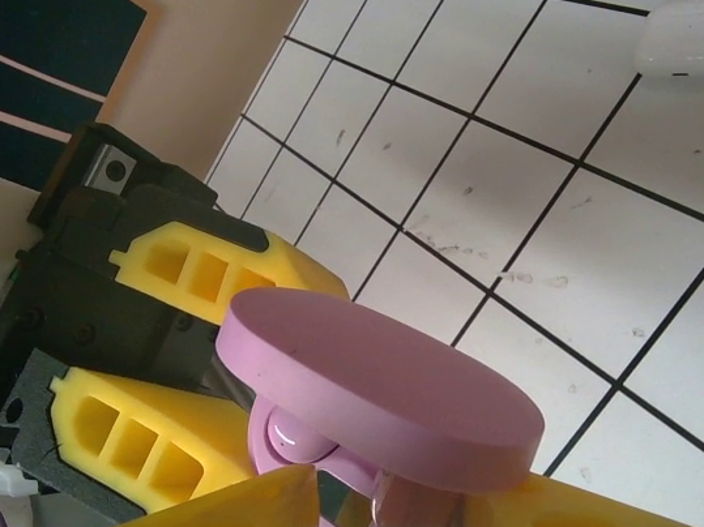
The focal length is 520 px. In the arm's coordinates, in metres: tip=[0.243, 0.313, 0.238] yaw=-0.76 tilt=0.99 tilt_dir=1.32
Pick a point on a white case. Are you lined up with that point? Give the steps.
White case: at (699, 30)
Spot straight below the gripper: (392, 489)
Gap right in the image ≈ 0.070 m
Gap up in the image ≈ 0.235 m
Image right, in the arm's axes = (cos(yaw), sin(yaw)) = (cos(-0.76), sin(-0.76)) = (0.725, -0.689)
Image up, in the arm's axes = (-sin(yaw), cos(yaw)) = (0.689, 0.725)
Move = gap right × image right + gap up × image up = 0.070 × (0.725, -0.689) + 0.235 × (0.689, 0.725) = (0.213, 0.122) m
Goal = tip + move = (0.243, 0.313) + (0.213, 0.122) = (0.456, 0.435) m
Distance to move = √(0.213² + 0.122²) = 0.245 m
Lined up (within 0.02 m)? 0.245 ≥ 0.02, so no
